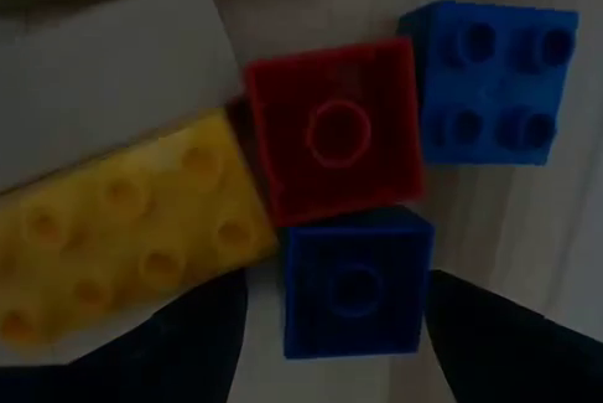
If the wrist camera were aimed at the red brick at [334, 127], which way should it pan to aim at the long yellow brick at [105, 230], left or right?
Answer:
left
Suppose the long yellow brick at [105, 230] is moved to where the red brick at [334, 127] now sits. Which way does it go in the image, left or right?
Answer:
right
